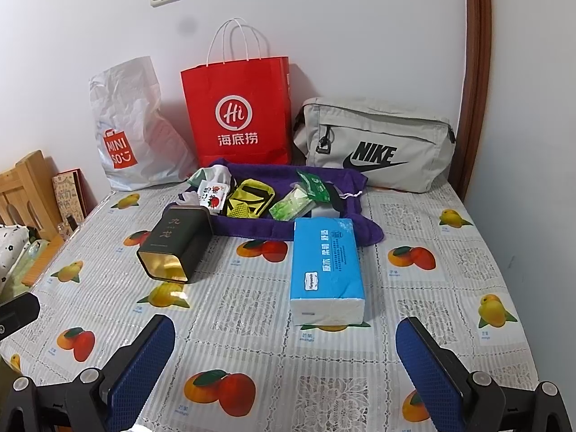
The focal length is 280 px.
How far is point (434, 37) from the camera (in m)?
0.492
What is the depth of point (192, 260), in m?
0.409
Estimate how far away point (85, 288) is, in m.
0.392
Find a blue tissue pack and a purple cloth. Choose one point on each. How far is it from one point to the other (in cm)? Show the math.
Blue tissue pack: pixel (326, 282), depth: about 31.7 cm
Purple cloth: pixel (278, 176), depth: about 61.4 cm
Offset across the image: about 20.2 cm
Depth offset = 61.4 - 31.7 = 29.7 cm
Total distance = sqrt(offset across the image^2 + depth offset^2) = sqrt(20.2^2 + 29.7^2) = 35.9 cm
